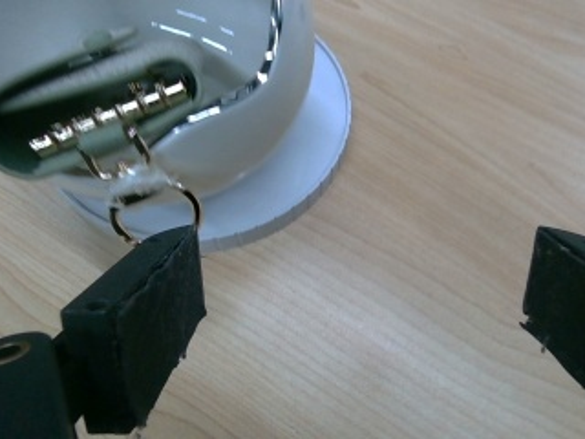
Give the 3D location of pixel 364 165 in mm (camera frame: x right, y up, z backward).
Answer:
(41, 31, -223)

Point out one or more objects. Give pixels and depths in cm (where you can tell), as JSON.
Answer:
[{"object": "small gold ring", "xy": [154, 209]}, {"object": "gold spring clip", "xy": [110, 125], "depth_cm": 12.0}]

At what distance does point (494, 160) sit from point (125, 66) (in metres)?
0.199

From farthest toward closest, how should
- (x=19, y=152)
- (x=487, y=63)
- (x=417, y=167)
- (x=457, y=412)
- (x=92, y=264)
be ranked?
(x=487, y=63) → (x=417, y=167) → (x=92, y=264) → (x=457, y=412) → (x=19, y=152)

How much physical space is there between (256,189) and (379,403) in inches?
4.52

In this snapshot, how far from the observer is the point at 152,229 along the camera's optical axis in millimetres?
192

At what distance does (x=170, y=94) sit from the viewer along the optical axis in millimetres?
124

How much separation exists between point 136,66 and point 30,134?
3.7 centimetres

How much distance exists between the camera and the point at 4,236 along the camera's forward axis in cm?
20.5

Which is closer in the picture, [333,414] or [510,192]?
[333,414]

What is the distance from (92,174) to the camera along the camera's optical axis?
0.125 metres

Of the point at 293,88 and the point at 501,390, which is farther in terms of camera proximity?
the point at 501,390

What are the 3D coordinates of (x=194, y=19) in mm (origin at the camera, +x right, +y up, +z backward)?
(-48, 99, -201)

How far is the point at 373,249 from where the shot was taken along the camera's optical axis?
0.202 m

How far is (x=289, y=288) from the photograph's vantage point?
0.194 meters

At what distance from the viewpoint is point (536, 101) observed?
0.805 ft

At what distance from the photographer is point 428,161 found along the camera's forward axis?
0.738 ft

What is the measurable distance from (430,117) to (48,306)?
226 millimetres
